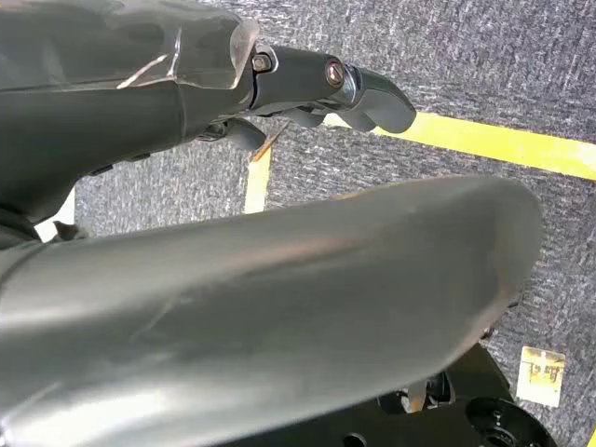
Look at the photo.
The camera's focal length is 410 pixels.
Q1. Where along the depth axis is point column 509, row 60, counting from the camera (centimetres)? Leave out the unit.
A1. 40

Q2. Depth of point column 276, row 197 from the viewer (centimetres)? Leave out the unit.
A2. 56

Q3. Who's farther from the camera here, point column 372, row 155 or point column 149, row 173?
A3. point column 149, row 173

Q4. Relative to the camera, is point column 210, row 204 nearer than point column 544, row 385?
A4. no

Q5. Tell me the distance from the viewpoint to point column 559, row 397. (Unit: centimetres) Leave out the unit.
A5. 44

Q6. Work out how far point column 509, row 60 is from point column 149, row 173. (Unit: centimetres) Leave out the unit.
A6. 54

